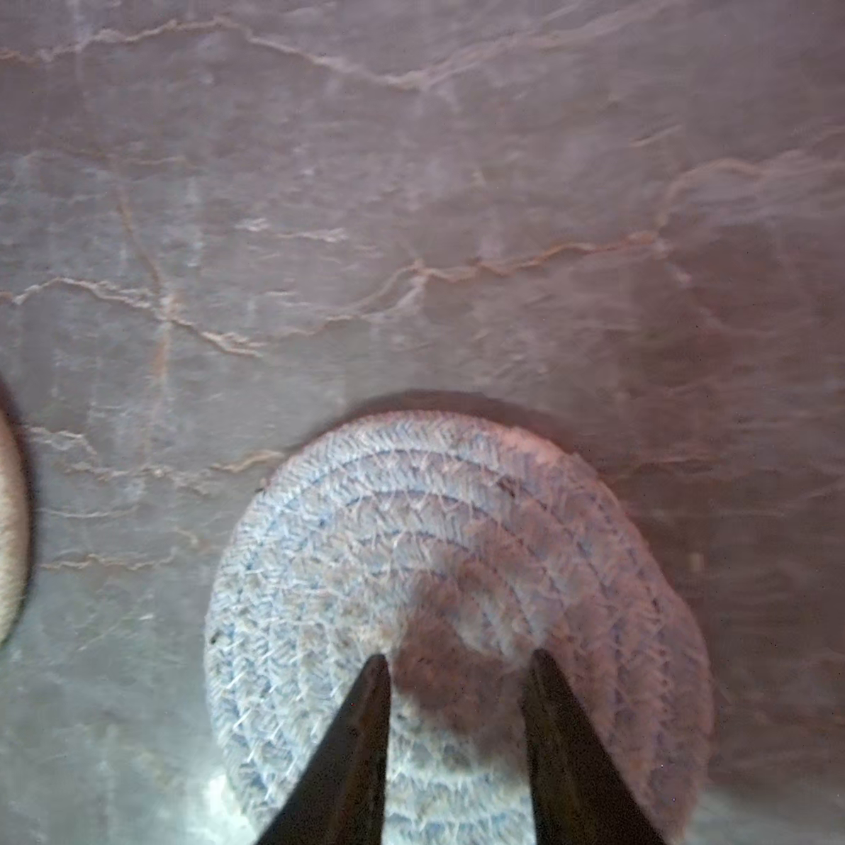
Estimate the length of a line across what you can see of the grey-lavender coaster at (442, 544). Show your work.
Physical span ≈ 10.7 cm
Opposite edges: (204, 630), (700, 630)
Span in the image = 700 - 204 = 496 px
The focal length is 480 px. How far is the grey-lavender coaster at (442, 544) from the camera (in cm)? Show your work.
Distance from the camera = focal length · physical span / span in the image = 480 · 10.7 / 496 = 10.4 cm
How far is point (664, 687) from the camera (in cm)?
9.1
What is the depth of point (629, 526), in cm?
9.7
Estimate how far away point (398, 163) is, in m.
0.115
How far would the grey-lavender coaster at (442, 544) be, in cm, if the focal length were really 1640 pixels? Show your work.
Distance from the camera = focal length · physical span / span in the image = 1640 · 10.7 / 496 = 35.4 cm
